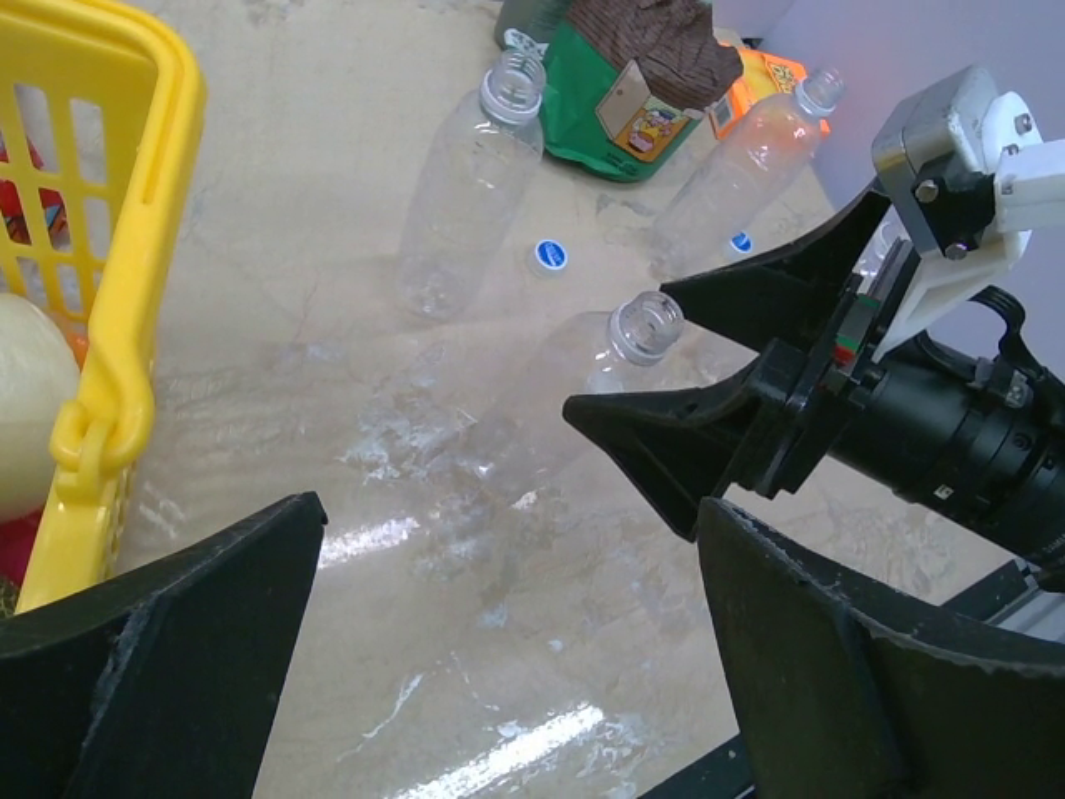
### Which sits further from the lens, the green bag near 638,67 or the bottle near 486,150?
green bag

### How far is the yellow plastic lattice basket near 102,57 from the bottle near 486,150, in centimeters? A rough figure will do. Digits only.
18

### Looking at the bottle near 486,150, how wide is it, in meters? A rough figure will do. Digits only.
0.06

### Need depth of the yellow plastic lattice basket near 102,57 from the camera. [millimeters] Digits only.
208

